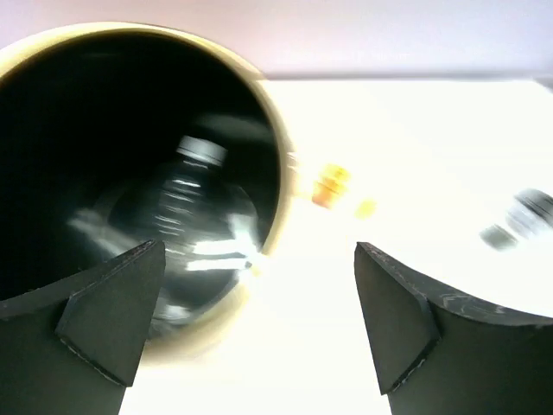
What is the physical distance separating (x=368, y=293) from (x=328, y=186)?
351 millimetres

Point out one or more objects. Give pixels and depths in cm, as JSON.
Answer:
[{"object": "bin", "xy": [270, 121], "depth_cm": 23.7}]

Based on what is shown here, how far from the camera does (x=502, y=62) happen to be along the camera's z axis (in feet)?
1.86

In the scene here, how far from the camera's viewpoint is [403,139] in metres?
0.54

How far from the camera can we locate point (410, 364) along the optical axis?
3.46 inches

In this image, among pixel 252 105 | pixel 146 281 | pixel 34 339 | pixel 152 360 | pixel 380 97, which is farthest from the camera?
pixel 380 97

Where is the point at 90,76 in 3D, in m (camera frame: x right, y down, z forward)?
(-0.138, -0.103, 0.257)

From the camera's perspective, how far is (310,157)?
0.51 meters

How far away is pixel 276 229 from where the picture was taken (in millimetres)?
219

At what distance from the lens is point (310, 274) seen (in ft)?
1.54

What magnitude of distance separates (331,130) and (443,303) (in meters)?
0.48

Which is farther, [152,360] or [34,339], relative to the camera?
[152,360]

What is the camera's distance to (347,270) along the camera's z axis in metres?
0.48

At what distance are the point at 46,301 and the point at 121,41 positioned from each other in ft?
0.73

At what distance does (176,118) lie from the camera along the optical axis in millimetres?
321

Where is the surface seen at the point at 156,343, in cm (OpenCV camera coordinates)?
(-6.4, 7.5, 19.1)

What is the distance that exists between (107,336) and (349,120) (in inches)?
19.93

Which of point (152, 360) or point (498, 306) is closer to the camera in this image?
point (498, 306)
